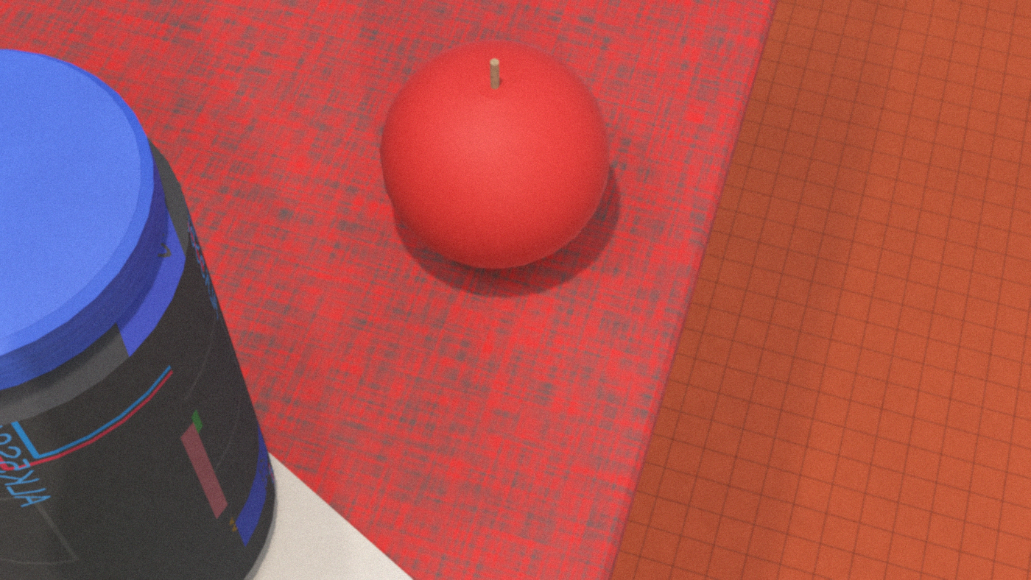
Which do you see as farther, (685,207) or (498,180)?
(685,207)

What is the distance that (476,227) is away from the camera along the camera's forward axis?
0.402 metres

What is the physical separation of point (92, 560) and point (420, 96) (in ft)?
0.523

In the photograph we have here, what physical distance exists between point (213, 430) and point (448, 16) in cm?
22.3

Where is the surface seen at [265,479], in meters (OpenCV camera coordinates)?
(-0.067, 0.051, 0.378)

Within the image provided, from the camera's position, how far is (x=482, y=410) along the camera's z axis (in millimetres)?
417

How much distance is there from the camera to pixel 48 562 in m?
0.319

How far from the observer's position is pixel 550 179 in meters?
0.398

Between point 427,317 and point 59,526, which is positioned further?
point 427,317

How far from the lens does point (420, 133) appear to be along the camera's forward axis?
0.400 meters

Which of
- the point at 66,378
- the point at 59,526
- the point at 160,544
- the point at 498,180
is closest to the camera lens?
the point at 66,378

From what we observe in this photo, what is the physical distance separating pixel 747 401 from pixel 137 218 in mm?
898

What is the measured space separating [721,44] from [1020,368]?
74.1 cm

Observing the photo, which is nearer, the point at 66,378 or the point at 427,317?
the point at 66,378

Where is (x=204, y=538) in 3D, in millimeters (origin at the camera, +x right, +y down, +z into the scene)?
(-76, 61, 345)

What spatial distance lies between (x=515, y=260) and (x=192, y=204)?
0.113m

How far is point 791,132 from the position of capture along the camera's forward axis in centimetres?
126.3

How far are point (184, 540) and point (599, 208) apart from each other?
0.593 feet

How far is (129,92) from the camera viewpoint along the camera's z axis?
48.0 centimetres

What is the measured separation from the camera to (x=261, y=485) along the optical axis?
373 millimetres

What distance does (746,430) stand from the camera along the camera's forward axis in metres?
1.106

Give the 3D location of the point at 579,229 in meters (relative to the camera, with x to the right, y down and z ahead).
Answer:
(0.019, -0.018, 0.420)

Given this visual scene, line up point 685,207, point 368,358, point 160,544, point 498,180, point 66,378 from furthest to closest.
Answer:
1. point 685,207
2. point 368,358
3. point 498,180
4. point 160,544
5. point 66,378
